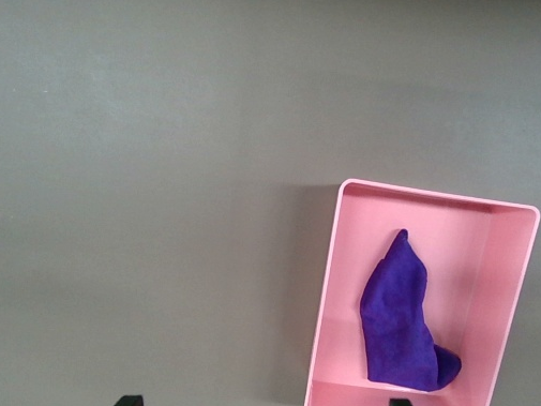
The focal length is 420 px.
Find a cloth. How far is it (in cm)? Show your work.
Pixel: (402, 320)
Endpoints: (376, 266), (421, 390)
Apparent size = sqrt((421 - 376)**2 + (390 - 266)**2) = 132 px
Real size ~ 19.7 cm
Distance = focal length * real size / apparent size = 420 * 19.7 / 132 = 62.7 cm
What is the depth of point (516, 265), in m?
0.519
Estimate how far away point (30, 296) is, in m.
0.607
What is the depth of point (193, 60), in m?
0.540
